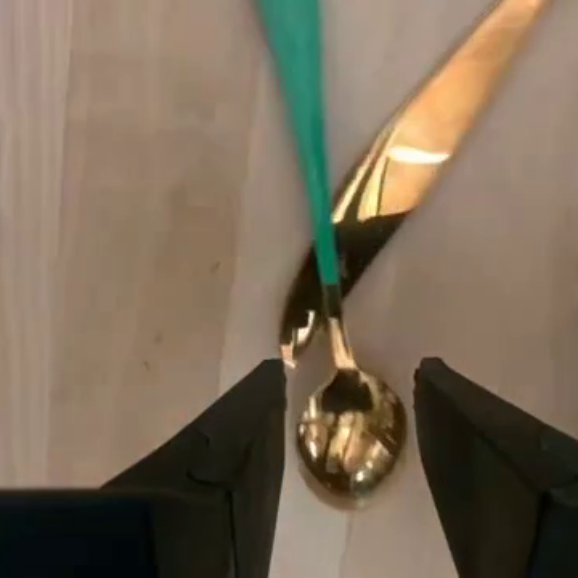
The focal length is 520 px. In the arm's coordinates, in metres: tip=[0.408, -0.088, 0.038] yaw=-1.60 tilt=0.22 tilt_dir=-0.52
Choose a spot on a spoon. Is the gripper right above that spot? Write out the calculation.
Spoon: at (350, 431)
Where the gripper would land: (317, 335)
Offset right in the image: about 0.009 m
Offset up in the image: about -0.028 m
Image right, in the arm's axes = (cos(yaw), sin(yaw)) = (cos(-1.60), sin(-1.60)) = (-0.029, -1.000)
Image up, in the arm's axes = (-sin(yaw), cos(yaw)) = (1.000, -0.029)
Move = offset right * image right + offset up * image up = 0.009 * (-0.029, -1.000) + (-0.028) * (1.000, -0.029) = (-0.028, -0.008) m
New position = tip + move = (0.408, -0.088) + (-0.028, -0.008) = (0.380, -0.096) m
Length of the move = sqrt((-0.028)^2 + (-0.008)^2) = 0.029 m
Lined up (within 0.02 m)? 0.029 >= 0.02, so no
